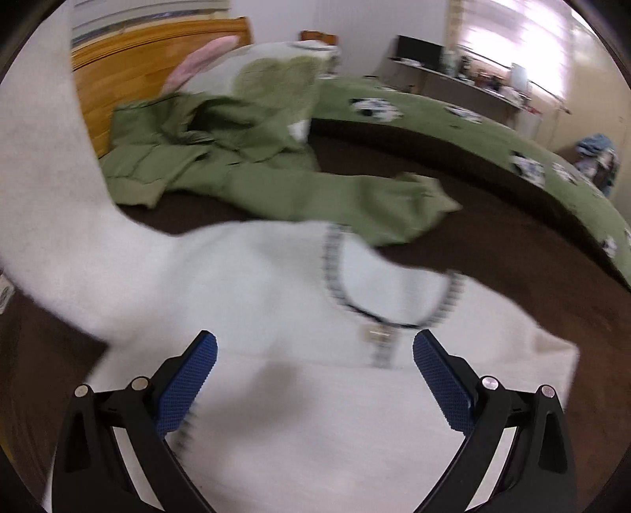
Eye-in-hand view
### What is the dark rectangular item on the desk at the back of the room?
It looks like a computer monitor.

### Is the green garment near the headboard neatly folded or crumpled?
It is lying crumpled on the bed.

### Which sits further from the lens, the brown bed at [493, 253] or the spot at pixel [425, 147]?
the spot at pixel [425, 147]

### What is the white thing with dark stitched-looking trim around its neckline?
A white top

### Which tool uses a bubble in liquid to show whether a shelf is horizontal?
A spirit level

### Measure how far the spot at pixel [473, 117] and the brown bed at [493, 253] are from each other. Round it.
15 inches

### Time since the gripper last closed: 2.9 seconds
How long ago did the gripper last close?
The gripper last closed 2.9 seconds ago.

